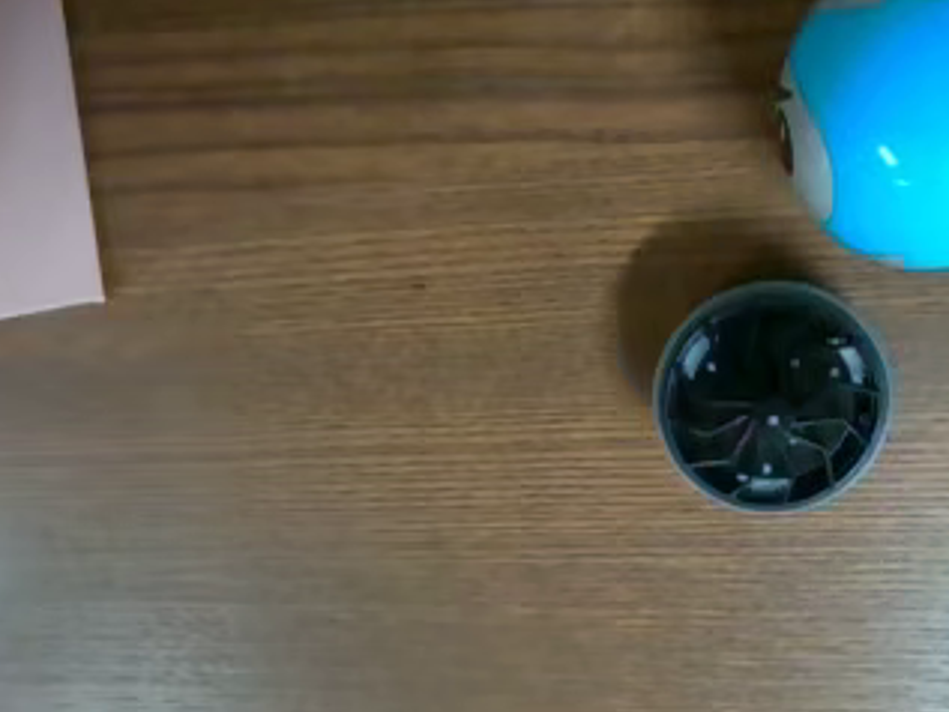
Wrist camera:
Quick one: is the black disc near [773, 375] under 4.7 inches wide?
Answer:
yes
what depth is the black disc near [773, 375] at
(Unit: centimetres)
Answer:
21.0
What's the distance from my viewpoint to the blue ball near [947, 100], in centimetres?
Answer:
16.3
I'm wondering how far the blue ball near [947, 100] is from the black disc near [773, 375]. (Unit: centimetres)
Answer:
6.7
